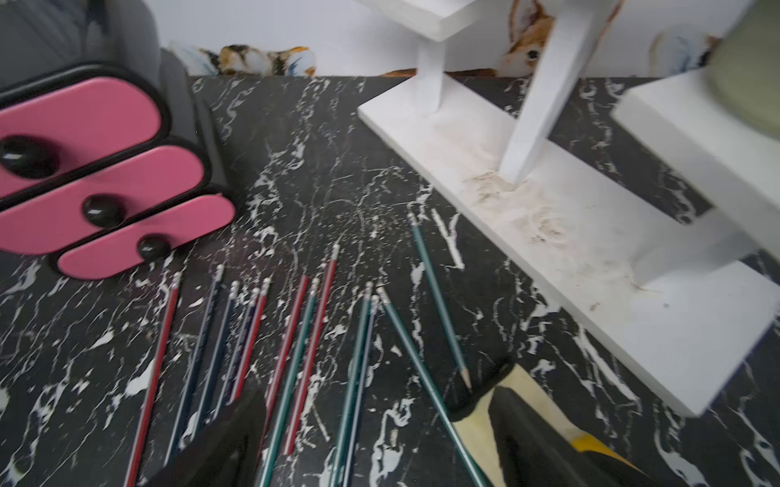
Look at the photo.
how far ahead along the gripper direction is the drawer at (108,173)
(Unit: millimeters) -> 180 millimeters
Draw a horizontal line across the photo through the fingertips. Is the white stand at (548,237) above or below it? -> Above
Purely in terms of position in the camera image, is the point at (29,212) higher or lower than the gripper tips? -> Higher
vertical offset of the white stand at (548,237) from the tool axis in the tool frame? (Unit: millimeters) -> Down 30 millimeters
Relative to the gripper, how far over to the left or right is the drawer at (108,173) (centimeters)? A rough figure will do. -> Left 24 centimeters
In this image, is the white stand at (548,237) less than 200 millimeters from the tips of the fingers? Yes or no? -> No
